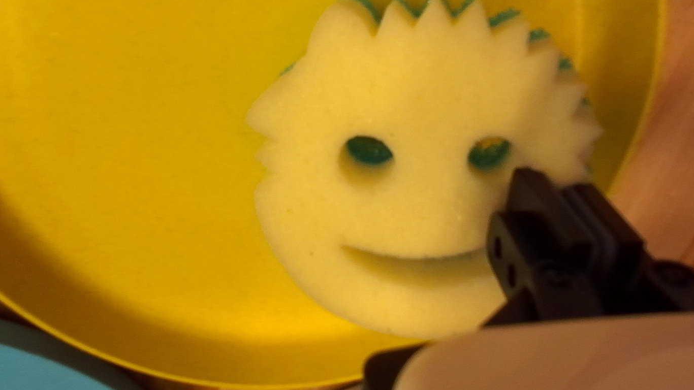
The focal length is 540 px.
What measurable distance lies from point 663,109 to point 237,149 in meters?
0.17

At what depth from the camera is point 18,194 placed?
0.630 feet

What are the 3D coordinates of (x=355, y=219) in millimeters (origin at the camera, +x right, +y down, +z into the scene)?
(2, 7, 156)

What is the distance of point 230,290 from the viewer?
23.2 centimetres

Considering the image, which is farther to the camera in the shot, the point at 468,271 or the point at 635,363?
the point at 468,271

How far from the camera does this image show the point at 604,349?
7.5 centimetres

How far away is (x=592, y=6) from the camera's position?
191 millimetres

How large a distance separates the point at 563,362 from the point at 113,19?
0.16m

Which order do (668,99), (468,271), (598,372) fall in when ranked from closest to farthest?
(598,372)
(468,271)
(668,99)

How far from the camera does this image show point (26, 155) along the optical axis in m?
0.19

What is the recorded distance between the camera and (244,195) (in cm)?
21.0

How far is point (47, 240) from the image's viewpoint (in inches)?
8.00

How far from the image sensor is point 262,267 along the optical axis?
0.23m

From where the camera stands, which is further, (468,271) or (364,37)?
(468,271)

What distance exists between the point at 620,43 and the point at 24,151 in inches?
8.30

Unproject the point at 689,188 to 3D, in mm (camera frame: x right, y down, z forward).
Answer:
(155, -3, 250)

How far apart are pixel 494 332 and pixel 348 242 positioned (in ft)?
0.28
